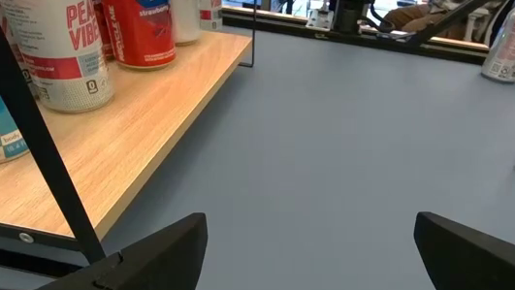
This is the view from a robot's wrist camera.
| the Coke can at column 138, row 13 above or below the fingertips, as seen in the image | above |
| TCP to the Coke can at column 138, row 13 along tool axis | 26 cm |
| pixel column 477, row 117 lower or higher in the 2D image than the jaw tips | higher |
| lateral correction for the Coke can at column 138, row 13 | left |
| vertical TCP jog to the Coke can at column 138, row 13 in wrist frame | up 10 cm |
